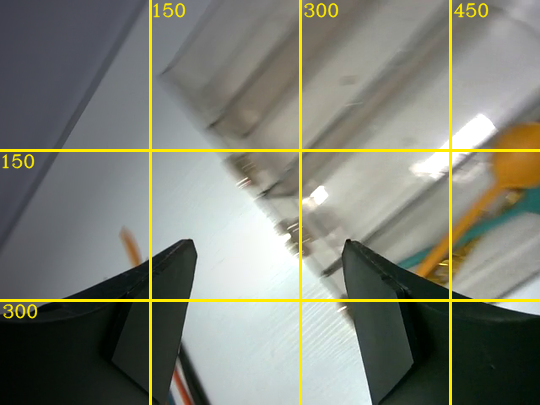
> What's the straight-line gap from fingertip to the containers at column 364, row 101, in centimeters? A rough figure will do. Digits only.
20
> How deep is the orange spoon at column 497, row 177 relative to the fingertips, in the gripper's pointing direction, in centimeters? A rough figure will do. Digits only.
9
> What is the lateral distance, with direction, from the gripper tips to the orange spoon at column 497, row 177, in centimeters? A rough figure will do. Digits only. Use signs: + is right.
17
